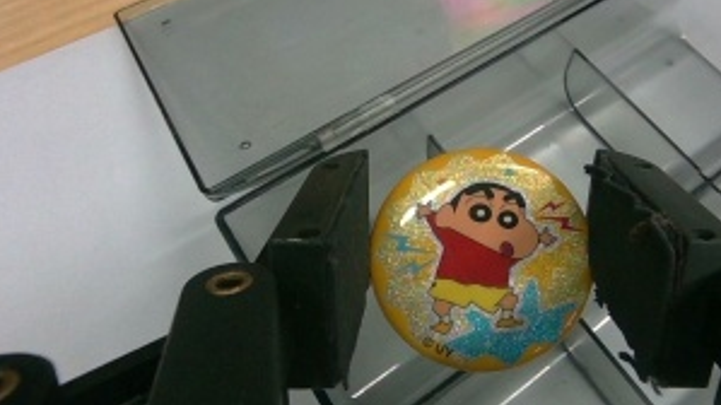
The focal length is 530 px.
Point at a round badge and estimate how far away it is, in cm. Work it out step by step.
Pixel: (478, 237)
Endpoints: (481, 150), (481, 370)
Apparent size = 370 - 150 = 220 px
Physical size ≈ 3.8 cm
Depth = focal length × physical size / apparent size = 530 × 3.8 / 220 = 9.2 cm
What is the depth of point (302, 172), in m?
0.131
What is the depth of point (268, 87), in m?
0.191
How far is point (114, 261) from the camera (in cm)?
16.7
